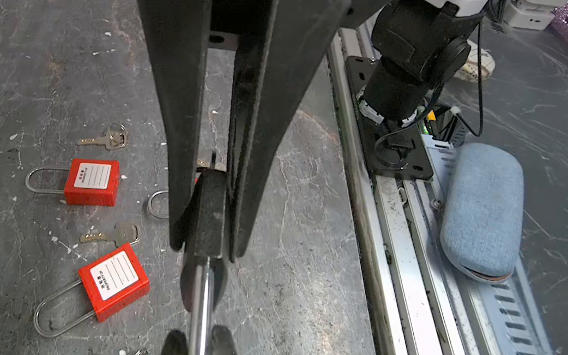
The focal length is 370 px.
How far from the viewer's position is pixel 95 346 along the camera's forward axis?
0.856 ft

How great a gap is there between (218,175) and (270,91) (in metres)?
0.028

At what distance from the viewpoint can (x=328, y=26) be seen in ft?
0.309

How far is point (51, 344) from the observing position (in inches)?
9.88

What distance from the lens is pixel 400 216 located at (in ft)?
1.366

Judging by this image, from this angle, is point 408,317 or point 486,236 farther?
point 486,236

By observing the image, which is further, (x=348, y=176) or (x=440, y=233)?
(x=348, y=176)

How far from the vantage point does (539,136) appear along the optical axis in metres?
0.550

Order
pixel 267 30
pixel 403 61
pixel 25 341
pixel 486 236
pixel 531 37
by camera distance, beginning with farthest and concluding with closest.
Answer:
pixel 531 37
pixel 403 61
pixel 486 236
pixel 25 341
pixel 267 30

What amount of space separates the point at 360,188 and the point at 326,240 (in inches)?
3.12

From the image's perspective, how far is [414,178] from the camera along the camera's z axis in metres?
0.446

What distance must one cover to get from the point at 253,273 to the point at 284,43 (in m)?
0.265

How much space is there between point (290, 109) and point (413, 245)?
34.0 centimetres

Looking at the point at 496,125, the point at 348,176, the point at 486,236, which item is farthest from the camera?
the point at 496,125

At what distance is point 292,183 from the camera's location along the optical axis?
0.404 metres

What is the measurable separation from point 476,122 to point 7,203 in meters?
0.557

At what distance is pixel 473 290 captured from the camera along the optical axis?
0.384 meters

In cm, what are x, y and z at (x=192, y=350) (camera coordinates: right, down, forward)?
(-2.1, 3.6, 8.1)

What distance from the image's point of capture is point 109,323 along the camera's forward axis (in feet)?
0.893

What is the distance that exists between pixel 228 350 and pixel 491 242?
34.5 centimetres

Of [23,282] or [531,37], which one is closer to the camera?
[23,282]

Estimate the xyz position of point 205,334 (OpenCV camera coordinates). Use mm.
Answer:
(-18, 33, 84)

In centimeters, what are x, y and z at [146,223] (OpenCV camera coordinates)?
(-12.9, 4.0, 32.8)
